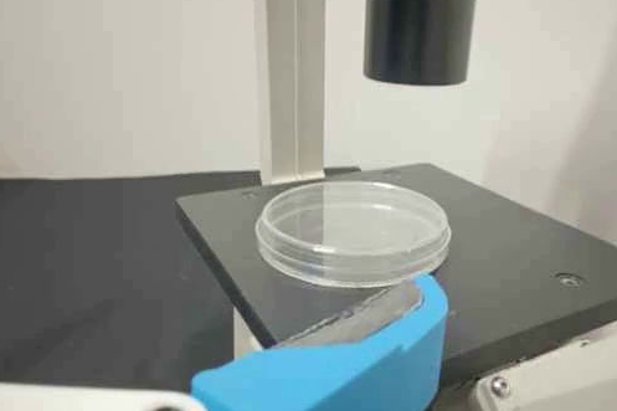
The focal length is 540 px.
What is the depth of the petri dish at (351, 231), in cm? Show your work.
Real size ≈ 8.8 cm
Opposite edges: (256, 235), (451, 235)
Apparent size = 451 - 256 = 195 px
Depth = focal length * real size / apparent size = 540 * 8.8 / 195 = 24.4 cm
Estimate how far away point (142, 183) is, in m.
0.821
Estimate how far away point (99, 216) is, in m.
0.701
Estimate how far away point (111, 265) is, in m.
0.583
